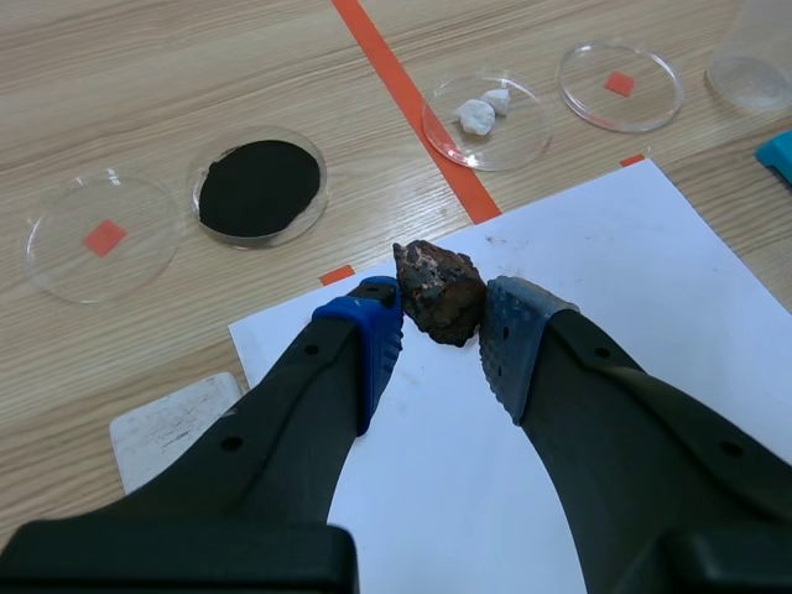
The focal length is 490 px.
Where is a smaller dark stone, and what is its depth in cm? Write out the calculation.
Location: (443, 290)
Edge pixels: (436, 246), (450, 343)
Size in the image = √((450 - 436)² + (343 - 246)²) = 98 px
Physical size ≈ 3.1 cm
Distance = focal length × physical size / size in the image = 490 × 3.1 / 98 = 15.5 cm
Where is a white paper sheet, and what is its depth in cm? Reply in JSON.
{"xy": [447, 501], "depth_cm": 23.3}
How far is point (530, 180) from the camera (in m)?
0.321
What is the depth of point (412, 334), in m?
0.270
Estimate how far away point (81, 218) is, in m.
0.298
